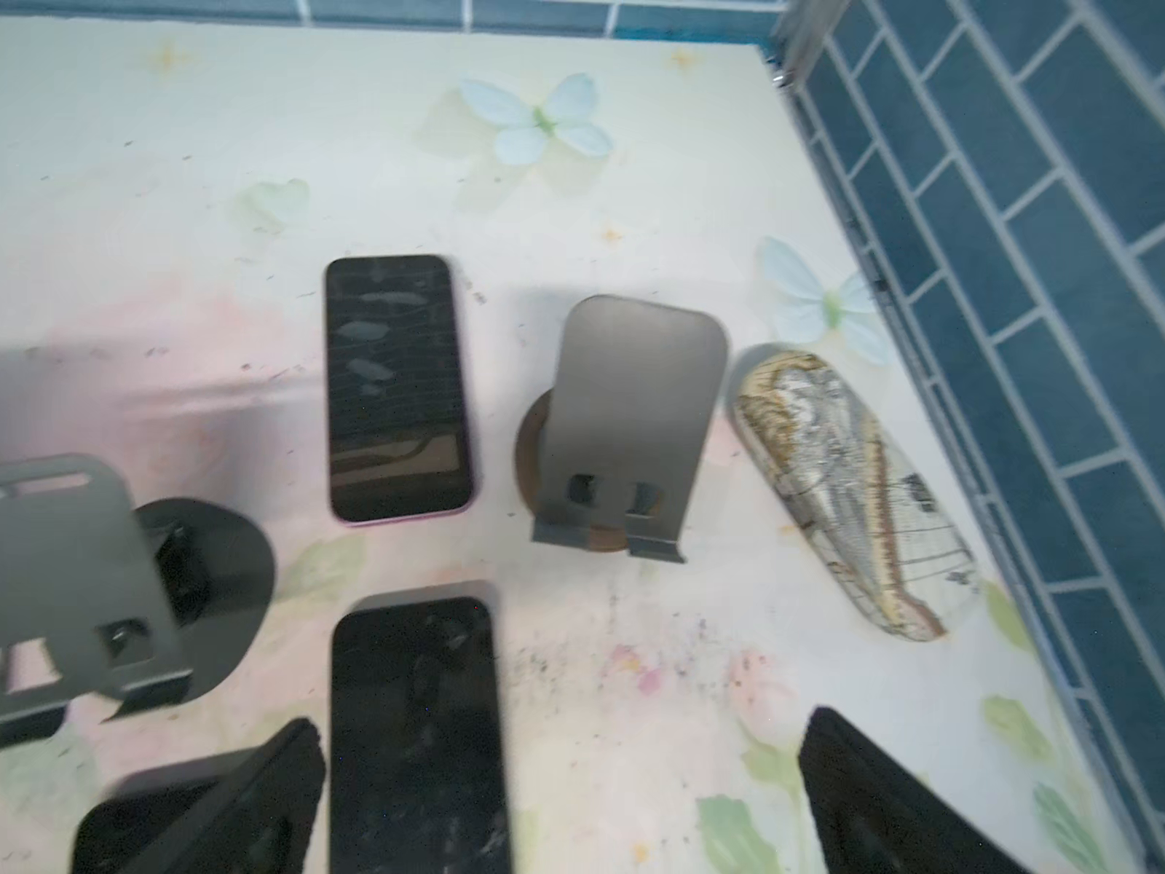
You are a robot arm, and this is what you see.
(1) How long would the pink-edged phone at (x=395, y=384) be if I held it up to a ruler?
Solution: 147mm
(2) What is the Euclidean distance between the pink-edged phone at (x=395, y=384) and the patterned case at (x=850, y=492)?
Solution: 245mm
(3) Find the true width of the pink-edged phone at (x=395, y=384).
Solution: 71mm
(4) ok so the patterned case at (x=850, y=492) and the flat phone at (x=419, y=725), which one is further away from the camera in this shot
Solution: The patterned case
